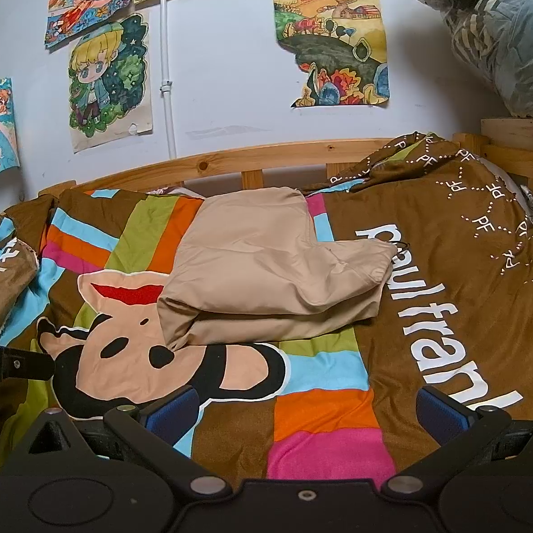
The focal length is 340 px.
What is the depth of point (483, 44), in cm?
42.0
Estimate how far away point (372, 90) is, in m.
0.70
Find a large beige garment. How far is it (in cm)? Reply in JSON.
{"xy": [252, 276], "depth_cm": 36.4}
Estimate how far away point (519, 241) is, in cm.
42.6
